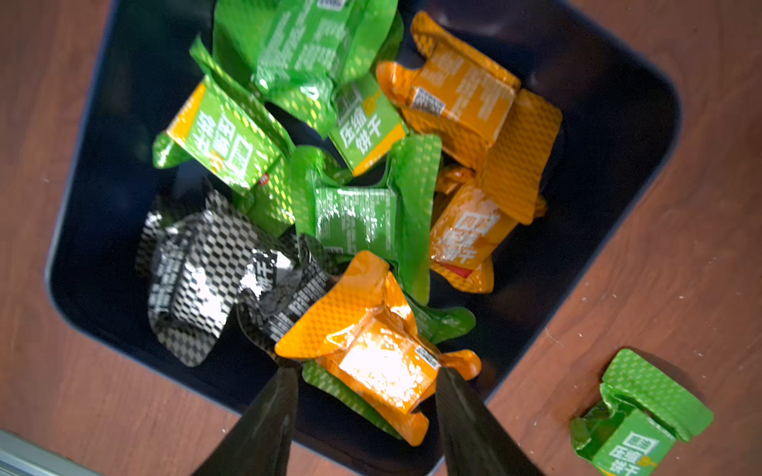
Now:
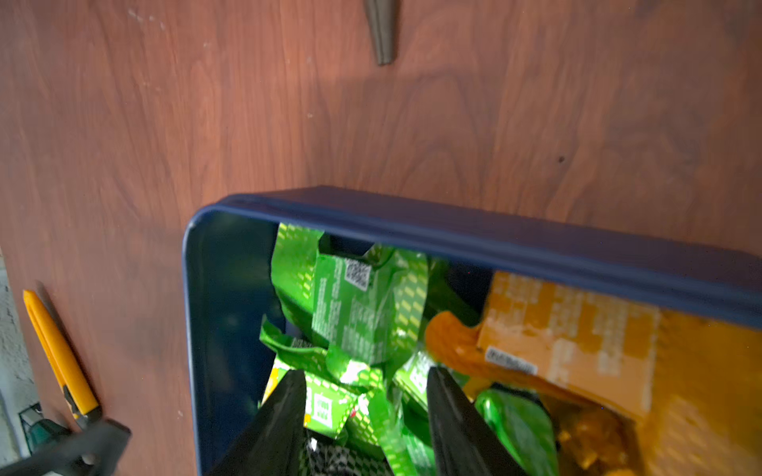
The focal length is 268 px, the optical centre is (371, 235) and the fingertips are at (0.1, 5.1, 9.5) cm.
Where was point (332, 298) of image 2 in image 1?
[294, 26]
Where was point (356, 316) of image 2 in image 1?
[323, 32]
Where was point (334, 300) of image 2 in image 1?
[296, 28]
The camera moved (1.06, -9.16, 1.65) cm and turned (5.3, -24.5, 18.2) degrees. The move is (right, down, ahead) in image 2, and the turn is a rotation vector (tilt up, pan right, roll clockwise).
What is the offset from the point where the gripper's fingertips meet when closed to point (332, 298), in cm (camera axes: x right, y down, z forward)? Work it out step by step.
In image 1: (294, 26)
Lens distortion: small
Corrected for the turn = (294, 26) rotated by (-5.3, 24.5, -18.2) degrees = (360, 88)
Disparity in y = 88 - 298 = -210 px
Pixels from centre = 88 - 235 = -147 px
Depth = (focal length * move down - pixels from centre * move ahead) / disparity = (268 * (-9.16) - (-147) * 1.65) / (-210) = (-2454.88 - (-242.55)) / (-210) = -2212.33 / (-210) = 10.5 cm
Right of the camera ≈ -1.5 cm
Down from the camera ≈ 2.3 cm
Offset = (right, down, depth) - fingertips = (-1.5, 2.3, 10.5) - (0.1, 5.1, 9.5) = (-1.6, -2.8, 1.0) cm
Between the fingers? no
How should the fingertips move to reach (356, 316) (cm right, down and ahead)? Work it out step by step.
In image 1: (323, 32)
Lens distortion: small
Corrected for the turn = (323, 32) rotated by (-5.3, 24.5, -18.2) degrees = (384, 79)
Disparity in y = 79 - 316 = -237 px
Pixels from centre = 79 - 235 = -156 px
Depth = (focal length * move down - pixels from centre * move ahead) / disparity = (268 * (-9.16) - (-156) * 1.65) / (-237) = (-2454.88 - (-257.4)) / (-237) = -2197.48 / (-237) = 9.3 cm
Right of the camera ≈ -0.5 cm
Down from the camera ≈ 2.6 cm
Offset = (right, down, depth) - fingertips = (-0.5, 2.6, 9.3) - (0.1, 5.1, 9.5) = (-0.6, -2.5, -0.2) cm
Between the fingers? no
